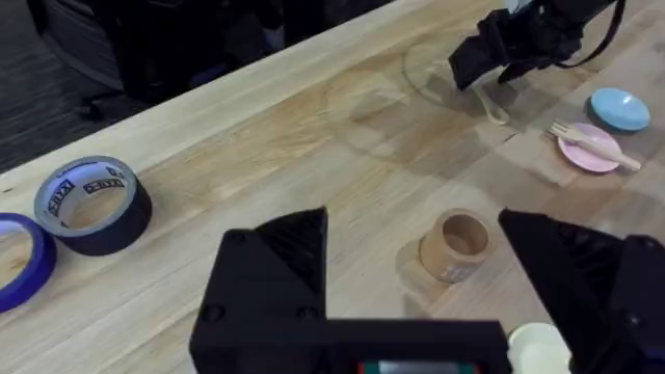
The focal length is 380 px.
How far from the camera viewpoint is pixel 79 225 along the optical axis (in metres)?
0.405

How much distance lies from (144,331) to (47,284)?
114 millimetres

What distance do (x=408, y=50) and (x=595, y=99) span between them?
27.5 cm

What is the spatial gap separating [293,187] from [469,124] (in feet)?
0.842

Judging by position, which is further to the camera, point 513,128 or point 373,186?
point 513,128

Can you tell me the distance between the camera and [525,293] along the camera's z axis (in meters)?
0.393

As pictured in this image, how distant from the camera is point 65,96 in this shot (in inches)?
64.23

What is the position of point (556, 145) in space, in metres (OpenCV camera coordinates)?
(0.301, -0.060, 0.501)

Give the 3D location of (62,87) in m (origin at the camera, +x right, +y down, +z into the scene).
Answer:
(-1.168, -0.452, 1.655)

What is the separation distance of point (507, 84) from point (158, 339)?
555 mm

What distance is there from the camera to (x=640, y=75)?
1.924ft

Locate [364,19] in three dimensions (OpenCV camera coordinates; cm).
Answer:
(5.7, -28.3, 62.4)

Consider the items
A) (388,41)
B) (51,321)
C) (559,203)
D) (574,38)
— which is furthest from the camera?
(388,41)

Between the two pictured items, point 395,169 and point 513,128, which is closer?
point 395,169

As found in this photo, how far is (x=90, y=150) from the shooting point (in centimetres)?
45.7

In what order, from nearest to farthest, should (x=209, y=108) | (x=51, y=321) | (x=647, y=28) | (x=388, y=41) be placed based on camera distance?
(x=51, y=321) < (x=209, y=108) < (x=388, y=41) < (x=647, y=28)

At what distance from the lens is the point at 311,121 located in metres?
0.502

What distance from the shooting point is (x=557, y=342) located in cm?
36.1

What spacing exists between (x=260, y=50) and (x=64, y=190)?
1553mm

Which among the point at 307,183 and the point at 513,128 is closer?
the point at 307,183

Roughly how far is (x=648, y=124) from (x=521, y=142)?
7.86 inches

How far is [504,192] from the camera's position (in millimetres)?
458

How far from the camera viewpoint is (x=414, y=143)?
0.491 meters
